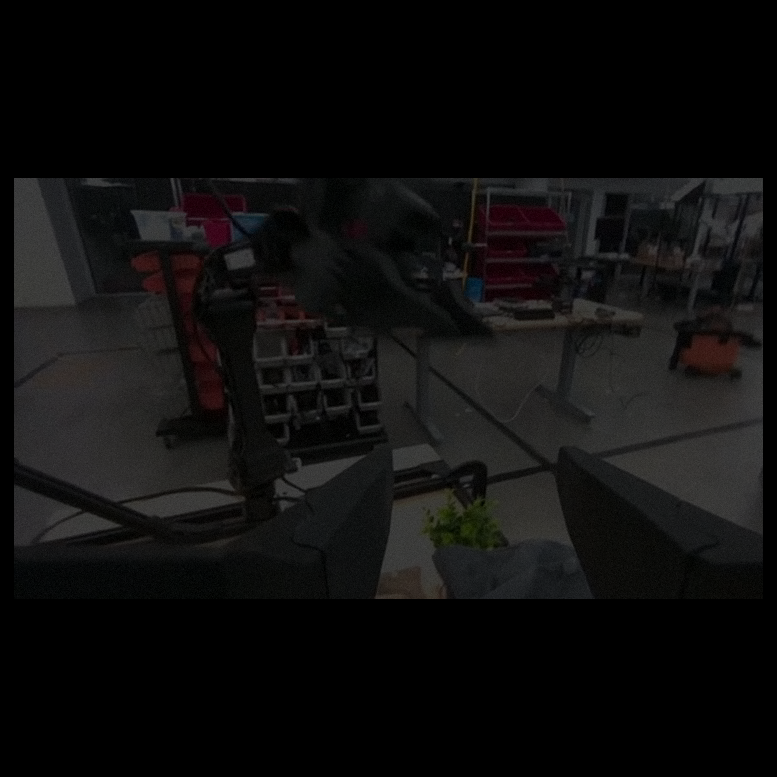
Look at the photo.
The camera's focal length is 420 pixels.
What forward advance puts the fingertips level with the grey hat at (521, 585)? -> Approximately 24.3 centimetres
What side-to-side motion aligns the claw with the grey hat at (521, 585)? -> Right: 8.4 centimetres
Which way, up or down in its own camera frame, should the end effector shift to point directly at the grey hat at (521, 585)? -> Down
